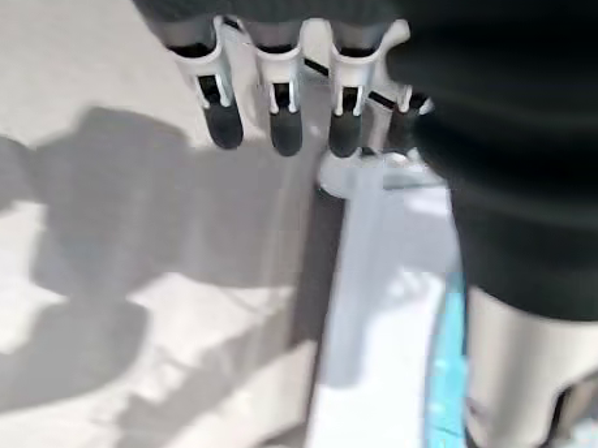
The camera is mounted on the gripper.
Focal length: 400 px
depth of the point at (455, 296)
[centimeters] 45.1 centimeters
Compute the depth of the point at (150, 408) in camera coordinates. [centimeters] 58.3 centimeters
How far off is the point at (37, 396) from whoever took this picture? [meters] 0.519 meters
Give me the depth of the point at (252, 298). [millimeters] 677 millimeters
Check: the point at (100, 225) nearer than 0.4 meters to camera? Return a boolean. False
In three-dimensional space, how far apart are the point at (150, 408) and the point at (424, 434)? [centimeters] 40.5 centimeters
